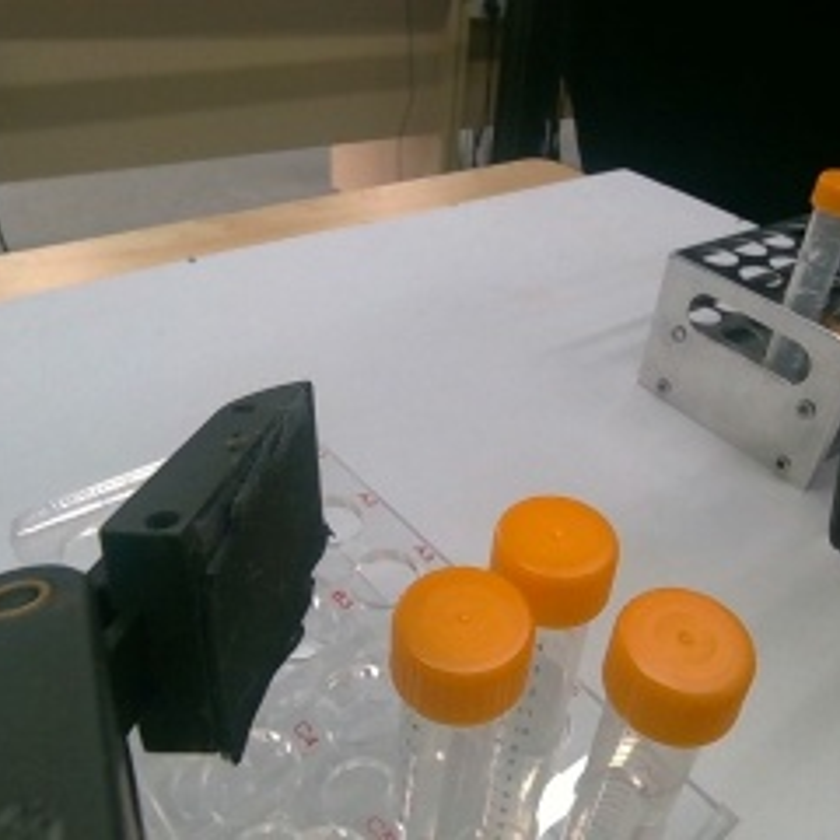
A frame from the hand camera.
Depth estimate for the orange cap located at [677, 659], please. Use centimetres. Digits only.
10.7
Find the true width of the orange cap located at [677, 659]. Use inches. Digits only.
0.8
